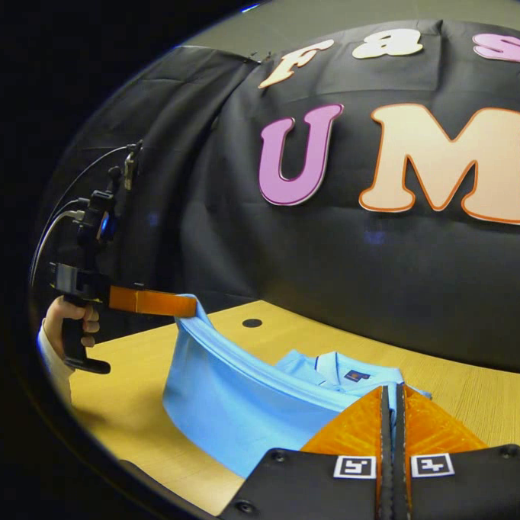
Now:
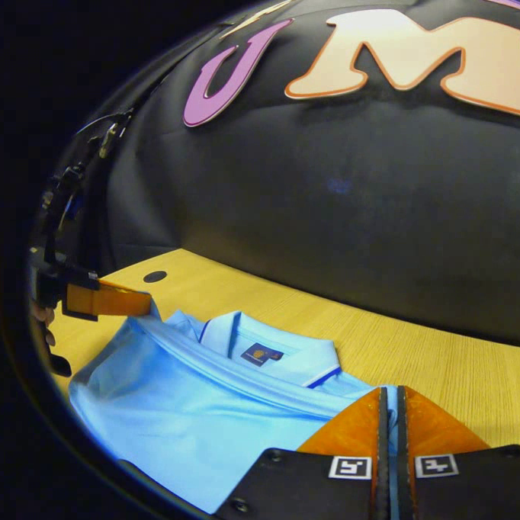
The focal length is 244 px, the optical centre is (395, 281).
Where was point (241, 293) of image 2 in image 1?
[329, 339]
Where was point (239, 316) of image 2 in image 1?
[336, 354]
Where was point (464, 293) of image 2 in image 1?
[477, 339]
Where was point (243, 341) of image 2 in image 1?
[343, 369]
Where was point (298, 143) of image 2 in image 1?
[369, 242]
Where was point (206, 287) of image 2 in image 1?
[296, 332]
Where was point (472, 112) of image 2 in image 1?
[480, 223]
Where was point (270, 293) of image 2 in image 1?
[347, 338]
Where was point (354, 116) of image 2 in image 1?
[406, 227]
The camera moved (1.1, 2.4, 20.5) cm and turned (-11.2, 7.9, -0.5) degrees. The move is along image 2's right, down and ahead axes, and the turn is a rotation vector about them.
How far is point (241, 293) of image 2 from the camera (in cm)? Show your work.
In image 1: (329, 339)
Lens distortion: too large to triangulate
Depth: about 34.8 cm
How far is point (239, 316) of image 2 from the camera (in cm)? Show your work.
In image 1: (336, 354)
Lens distortion: too large to triangulate
Depth: about 27.2 cm
